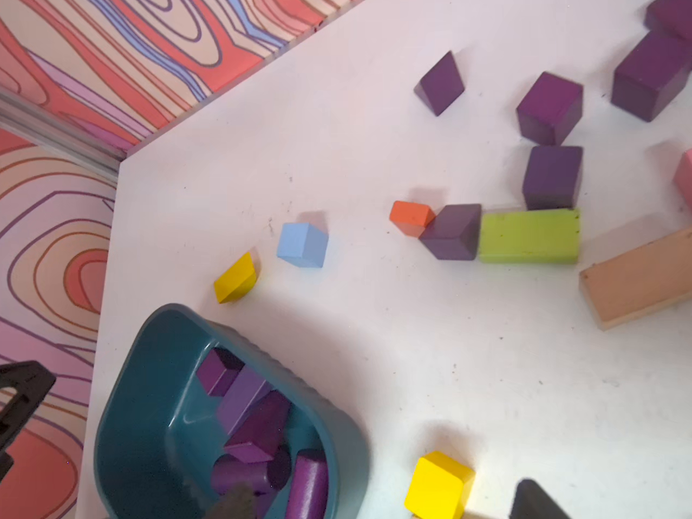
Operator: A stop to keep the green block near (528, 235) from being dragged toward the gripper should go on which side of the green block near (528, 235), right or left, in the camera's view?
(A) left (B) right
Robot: A
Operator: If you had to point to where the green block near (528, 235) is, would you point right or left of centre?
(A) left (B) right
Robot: B
